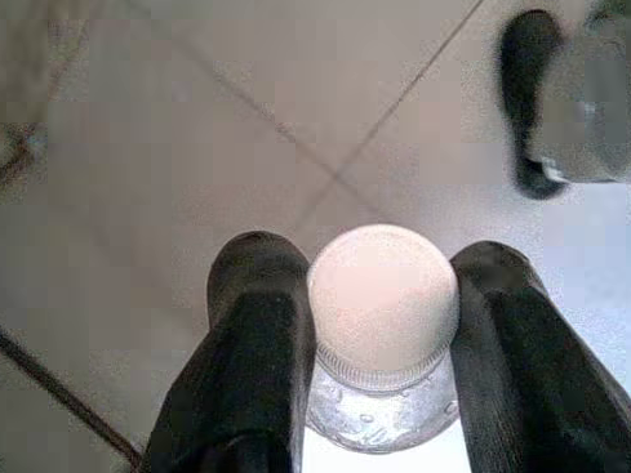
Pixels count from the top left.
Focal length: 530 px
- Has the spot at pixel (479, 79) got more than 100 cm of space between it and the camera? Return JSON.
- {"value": false}
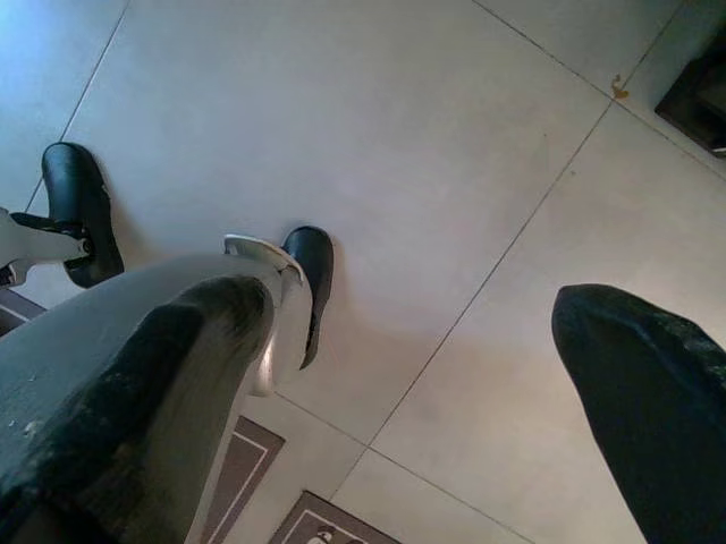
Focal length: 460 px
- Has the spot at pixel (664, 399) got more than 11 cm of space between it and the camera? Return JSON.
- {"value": false}
